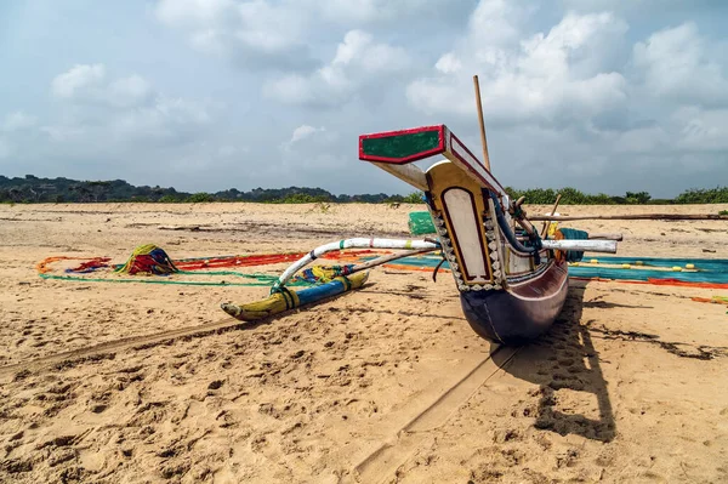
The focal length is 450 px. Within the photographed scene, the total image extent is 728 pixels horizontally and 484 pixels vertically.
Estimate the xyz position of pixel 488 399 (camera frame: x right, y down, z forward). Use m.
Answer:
(0.92, 1.17, 3.33)

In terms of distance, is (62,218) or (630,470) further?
(62,218)

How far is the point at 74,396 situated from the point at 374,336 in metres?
2.69

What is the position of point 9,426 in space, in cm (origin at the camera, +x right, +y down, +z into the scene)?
(-220, 114, 279)

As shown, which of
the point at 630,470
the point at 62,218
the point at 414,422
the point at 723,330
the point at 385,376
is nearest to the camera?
the point at 630,470

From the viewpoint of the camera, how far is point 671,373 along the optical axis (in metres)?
3.72

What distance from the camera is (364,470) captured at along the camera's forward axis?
2.48 m

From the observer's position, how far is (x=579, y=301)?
623cm

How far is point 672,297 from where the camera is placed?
6500mm

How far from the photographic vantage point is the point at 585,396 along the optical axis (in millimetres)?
3324

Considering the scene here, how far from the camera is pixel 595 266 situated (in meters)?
9.79

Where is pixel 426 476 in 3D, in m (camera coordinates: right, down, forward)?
(0.33, 1.25, 2.41)

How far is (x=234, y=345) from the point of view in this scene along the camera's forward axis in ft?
14.7

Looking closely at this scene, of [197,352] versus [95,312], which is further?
[95,312]

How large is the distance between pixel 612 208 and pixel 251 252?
1638 cm

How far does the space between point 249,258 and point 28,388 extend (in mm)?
6954

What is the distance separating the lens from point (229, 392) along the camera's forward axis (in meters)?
3.42

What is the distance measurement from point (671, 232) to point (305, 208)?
17295 millimetres

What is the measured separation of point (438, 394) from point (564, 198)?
22.2 meters

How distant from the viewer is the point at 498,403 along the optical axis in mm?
3275

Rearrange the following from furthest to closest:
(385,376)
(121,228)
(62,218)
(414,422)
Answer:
1. (62,218)
2. (121,228)
3. (385,376)
4. (414,422)

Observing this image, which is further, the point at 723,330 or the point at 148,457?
the point at 723,330

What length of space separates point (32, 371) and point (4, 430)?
0.96 metres
